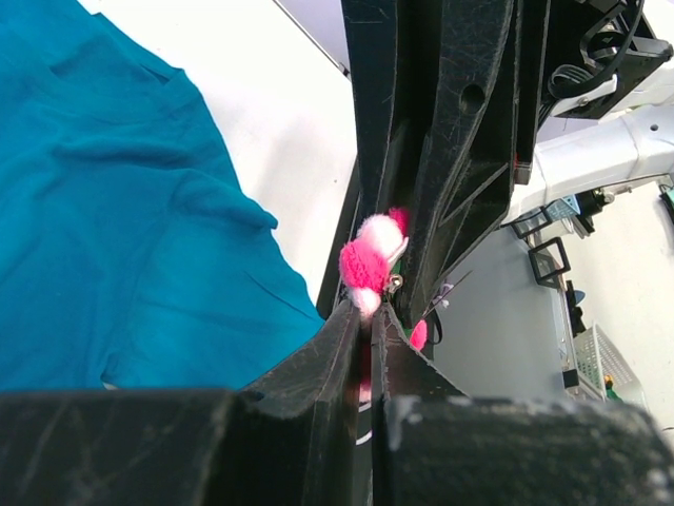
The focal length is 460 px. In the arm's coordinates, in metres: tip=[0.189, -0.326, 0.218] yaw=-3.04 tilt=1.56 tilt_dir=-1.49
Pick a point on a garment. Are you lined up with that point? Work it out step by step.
Garment: at (131, 289)
Where the gripper would land if lowered straight down: (116, 431)
Offset right in the picture: about -0.022 m (as if seen from straight overhead; perspective puts the point's pixel right of the landing spot)
Offset up in the picture: about 0.086 m
Picture right, in the arm's axes = (cos(yaw), sin(yaw)) = (cos(-3.04), sin(-3.04)) = (-0.995, -0.101)
Picture up, in the arm's axes = (-sin(yaw), cos(yaw)) = (0.101, -0.995)
Move = offset right * picture right + offset up * picture up = -0.022 * (-0.995, -0.101) + 0.086 * (0.101, -0.995) = (0.031, -0.083) m
New position = tip + move = (0.189, -0.326) + (0.031, -0.083) = (0.220, -0.409) m
Length of the move = sqrt(0.031^2 + (-0.083)^2) = 0.089 m
Lined up (within 0.02 m)? 0.089 >= 0.02, so no
